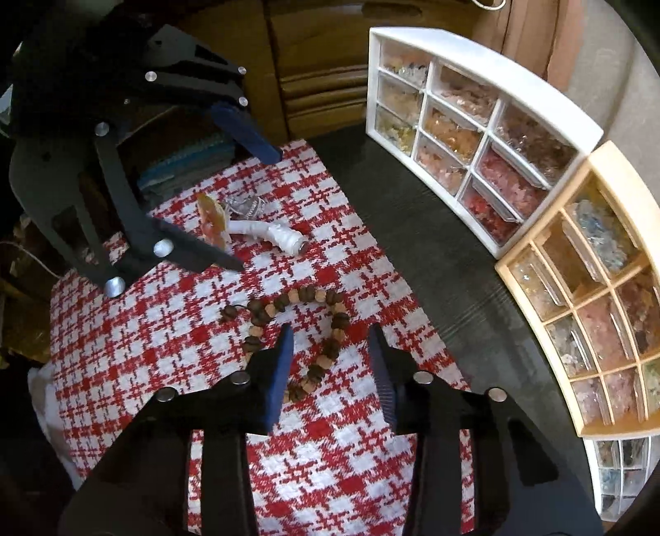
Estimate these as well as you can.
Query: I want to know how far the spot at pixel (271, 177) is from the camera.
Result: 0.211 m from the camera.
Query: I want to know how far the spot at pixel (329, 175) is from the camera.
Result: 0.209 m from the camera.
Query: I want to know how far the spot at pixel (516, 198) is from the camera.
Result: 0.132 m from the camera.
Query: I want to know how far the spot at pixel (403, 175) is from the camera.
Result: 0.211 m from the camera.
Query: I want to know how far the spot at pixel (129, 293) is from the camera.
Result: 0.168 m from the camera.
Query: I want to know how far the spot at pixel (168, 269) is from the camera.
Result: 0.176 m from the camera.
